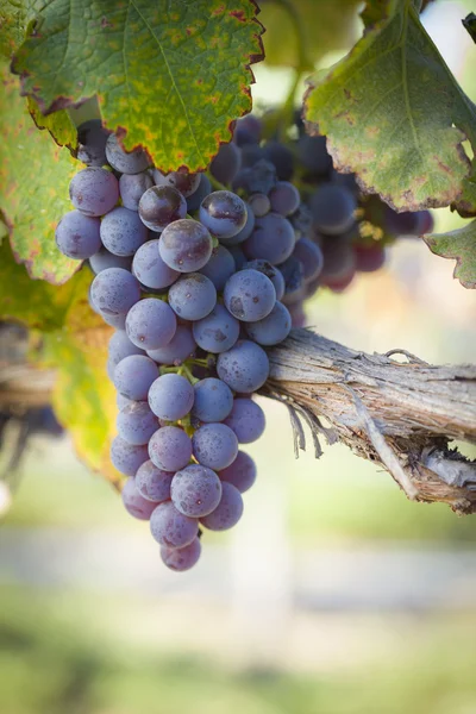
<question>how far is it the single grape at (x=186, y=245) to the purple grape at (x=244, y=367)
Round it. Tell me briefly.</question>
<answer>~4 cm</answer>
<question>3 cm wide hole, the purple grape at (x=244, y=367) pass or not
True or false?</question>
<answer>True</answer>
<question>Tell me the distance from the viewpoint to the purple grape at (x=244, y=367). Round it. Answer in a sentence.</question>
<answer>It's 32 cm away.</answer>
